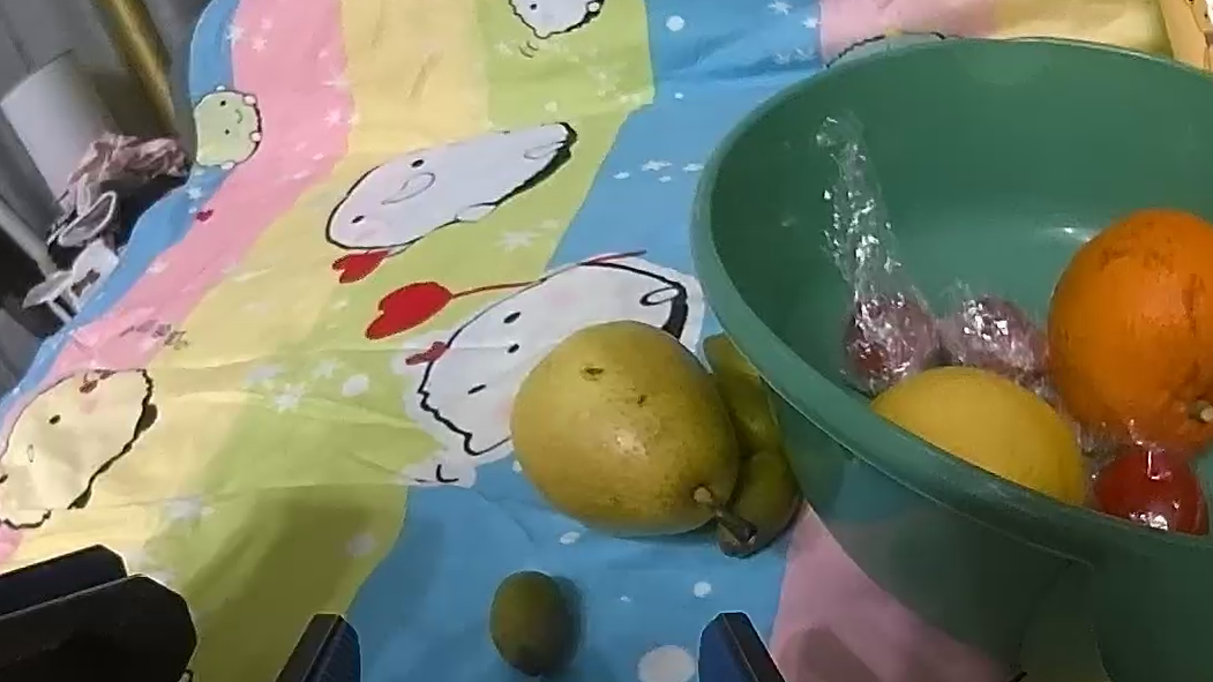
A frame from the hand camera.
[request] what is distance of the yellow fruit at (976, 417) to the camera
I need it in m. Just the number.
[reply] 0.119
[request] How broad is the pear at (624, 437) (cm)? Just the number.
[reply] 5.6
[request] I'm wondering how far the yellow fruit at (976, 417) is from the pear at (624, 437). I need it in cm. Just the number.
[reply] 7.7
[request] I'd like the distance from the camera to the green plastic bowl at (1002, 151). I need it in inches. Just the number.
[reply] 7.5
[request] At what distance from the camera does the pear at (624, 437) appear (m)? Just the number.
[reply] 0.159
